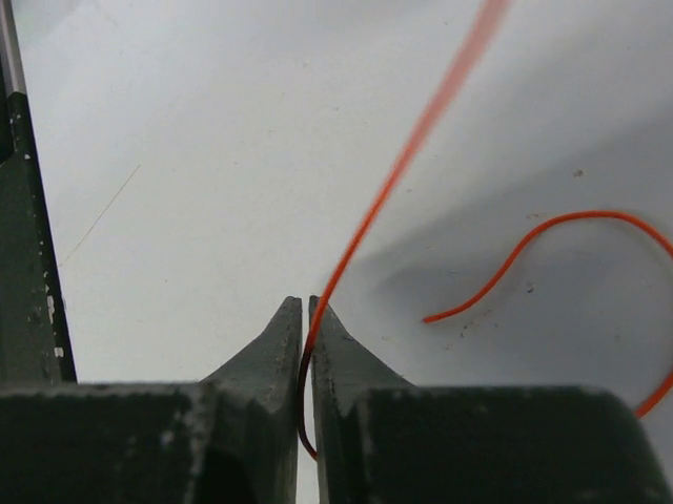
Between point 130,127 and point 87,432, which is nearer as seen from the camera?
point 87,432

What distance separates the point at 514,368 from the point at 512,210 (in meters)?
0.050

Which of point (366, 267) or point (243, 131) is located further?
point (243, 131)

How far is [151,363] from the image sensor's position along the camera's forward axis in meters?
0.199

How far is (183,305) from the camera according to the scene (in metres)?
0.197

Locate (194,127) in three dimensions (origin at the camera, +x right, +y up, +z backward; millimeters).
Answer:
(-68, 59, -210)

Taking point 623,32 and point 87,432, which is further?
point 623,32

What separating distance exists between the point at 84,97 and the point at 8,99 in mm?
73

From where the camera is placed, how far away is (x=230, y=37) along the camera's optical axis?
209 millimetres

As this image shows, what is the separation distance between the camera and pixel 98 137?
9.34 inches

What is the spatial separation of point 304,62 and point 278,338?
0.133 meters

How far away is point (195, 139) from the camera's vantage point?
0.683 feet

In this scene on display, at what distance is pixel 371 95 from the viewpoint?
6.90 inches

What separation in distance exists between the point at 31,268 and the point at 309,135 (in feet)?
0.589

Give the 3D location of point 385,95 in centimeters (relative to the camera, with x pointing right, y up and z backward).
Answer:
(1.8, 6.0, -17.3)

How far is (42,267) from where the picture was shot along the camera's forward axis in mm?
237

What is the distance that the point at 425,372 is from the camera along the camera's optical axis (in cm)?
15.2

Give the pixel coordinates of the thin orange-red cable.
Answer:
(379, 200)
